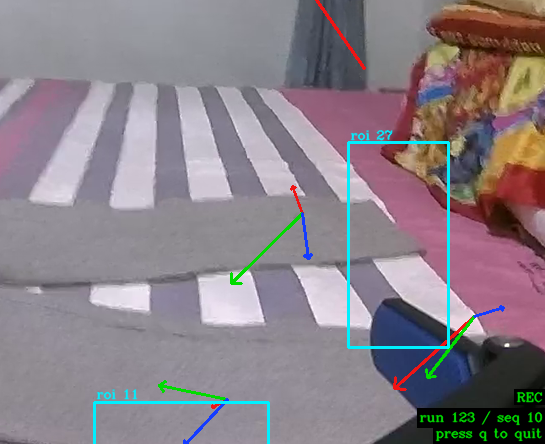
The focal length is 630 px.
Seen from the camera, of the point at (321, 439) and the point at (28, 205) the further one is the point at (28, 205).
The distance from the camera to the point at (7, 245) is sixty-one centimetres.
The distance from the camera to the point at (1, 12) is one hundred ninety-six centimetres.
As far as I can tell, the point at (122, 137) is one hundred two centimetres from the camera.
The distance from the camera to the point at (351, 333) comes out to fifty-four centimetres.
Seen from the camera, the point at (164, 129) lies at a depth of one hundred nine centimetres.
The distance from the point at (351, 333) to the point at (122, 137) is sixty-two centimetres.
